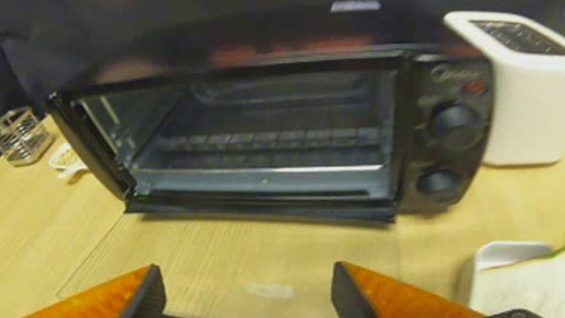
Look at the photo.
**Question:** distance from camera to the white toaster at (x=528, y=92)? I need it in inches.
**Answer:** approximately 10.6 inches

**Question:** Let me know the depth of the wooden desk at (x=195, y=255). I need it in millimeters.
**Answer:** approximately 347 millimeters

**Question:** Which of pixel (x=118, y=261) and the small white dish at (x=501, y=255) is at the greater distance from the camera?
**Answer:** pixel (x=118, y=261)

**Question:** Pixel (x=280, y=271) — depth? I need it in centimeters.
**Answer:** approximately 31.6 centimeters

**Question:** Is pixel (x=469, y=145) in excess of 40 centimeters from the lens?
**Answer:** no

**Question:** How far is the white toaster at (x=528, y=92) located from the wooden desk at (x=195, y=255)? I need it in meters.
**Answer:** approximately 0.374 meters

